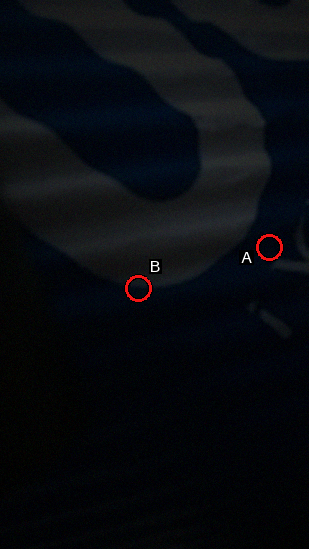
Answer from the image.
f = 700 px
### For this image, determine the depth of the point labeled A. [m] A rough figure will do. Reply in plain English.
The depth is 0.05 m.

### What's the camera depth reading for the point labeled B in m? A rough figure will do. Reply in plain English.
0.05 m or so.

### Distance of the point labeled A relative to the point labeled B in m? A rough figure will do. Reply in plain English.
Straight line: 0.01 m.

